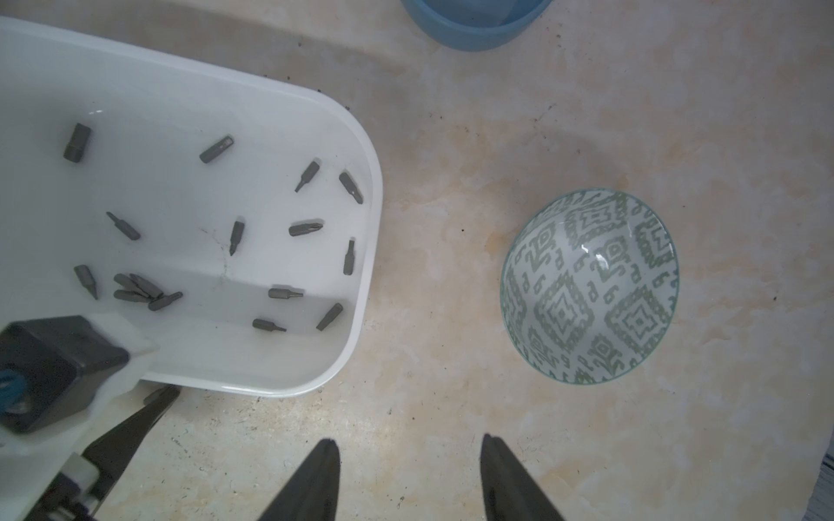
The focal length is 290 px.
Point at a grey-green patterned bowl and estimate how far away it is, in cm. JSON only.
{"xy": [589, 275], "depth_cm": 23.3}
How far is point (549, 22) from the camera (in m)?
0.224
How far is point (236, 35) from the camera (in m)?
0.212
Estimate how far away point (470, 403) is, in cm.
25.1
